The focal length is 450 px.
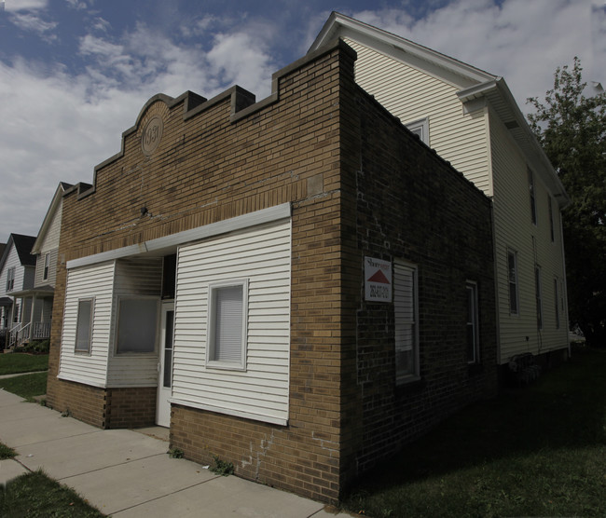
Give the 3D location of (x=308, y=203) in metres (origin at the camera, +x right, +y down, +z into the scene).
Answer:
(0.06, -0.64, 5.24)

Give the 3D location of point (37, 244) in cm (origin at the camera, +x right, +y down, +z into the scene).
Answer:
(-1742, -95, 2973)

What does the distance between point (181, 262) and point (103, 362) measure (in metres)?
2.87

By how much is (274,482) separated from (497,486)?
2335 mm

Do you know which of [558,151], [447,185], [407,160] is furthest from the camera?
[558,151]

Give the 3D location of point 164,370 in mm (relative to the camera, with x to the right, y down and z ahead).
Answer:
(-2515, 2024, 8227)

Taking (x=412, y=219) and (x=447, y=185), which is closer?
(x=412, y=219)

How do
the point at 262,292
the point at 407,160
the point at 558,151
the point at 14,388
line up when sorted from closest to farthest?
the point at 262,292, the point at 407,160, the point at 14,388, the point at 558,151

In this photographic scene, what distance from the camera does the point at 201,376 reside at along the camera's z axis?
6.28 m

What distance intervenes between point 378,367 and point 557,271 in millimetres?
14837

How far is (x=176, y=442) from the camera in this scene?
21.2 feet

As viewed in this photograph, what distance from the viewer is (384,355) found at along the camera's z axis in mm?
5496

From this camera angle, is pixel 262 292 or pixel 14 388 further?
pixel 14 388

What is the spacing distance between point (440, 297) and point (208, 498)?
14.5 feet

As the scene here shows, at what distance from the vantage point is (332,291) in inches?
191

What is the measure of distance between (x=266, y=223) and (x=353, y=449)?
280 cm

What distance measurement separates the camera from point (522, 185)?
43.1ft

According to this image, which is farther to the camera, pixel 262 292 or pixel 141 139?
pixel 141 139

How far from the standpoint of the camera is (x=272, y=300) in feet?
17.8

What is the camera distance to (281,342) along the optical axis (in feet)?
17.3

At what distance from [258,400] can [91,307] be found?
5.09 metres

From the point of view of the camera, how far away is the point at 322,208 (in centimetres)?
511

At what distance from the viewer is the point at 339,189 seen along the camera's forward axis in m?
4.98
